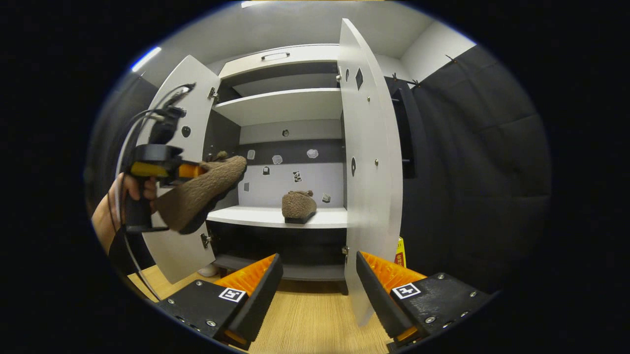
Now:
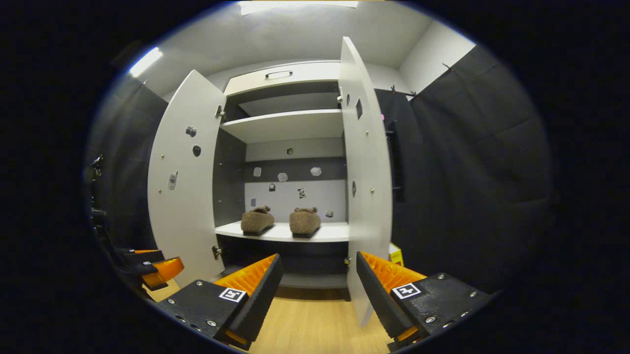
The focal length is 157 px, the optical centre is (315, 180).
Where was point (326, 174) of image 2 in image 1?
[323, 157]
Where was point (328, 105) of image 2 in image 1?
[326, 85]
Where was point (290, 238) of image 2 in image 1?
[283, 223]
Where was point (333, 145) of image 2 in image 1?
[331, 127]
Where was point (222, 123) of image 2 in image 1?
[215, 104]
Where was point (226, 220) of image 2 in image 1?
[217, 205]
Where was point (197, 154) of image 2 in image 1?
[186, 135]
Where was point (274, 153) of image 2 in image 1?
[269, 135]
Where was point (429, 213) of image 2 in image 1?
[430, 202]
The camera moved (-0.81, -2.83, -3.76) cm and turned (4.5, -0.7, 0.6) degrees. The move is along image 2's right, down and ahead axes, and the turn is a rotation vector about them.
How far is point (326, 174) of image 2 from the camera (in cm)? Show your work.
Same point in image 1: (323, 157)
Lens distortion: small
With the camera's turn undone = (323, 157) rotated by (-4.5, 0.7, -0.6) degrees = (325, 169)
Disparity in y = 169 - 174 = -5 px, too small to triangulate
Depth ≈ 69.3 cm
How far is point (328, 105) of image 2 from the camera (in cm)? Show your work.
Same point in image 1: (326, 85)
Lens distortion: too large to triangulate
Depth ≈ 64.9 cm
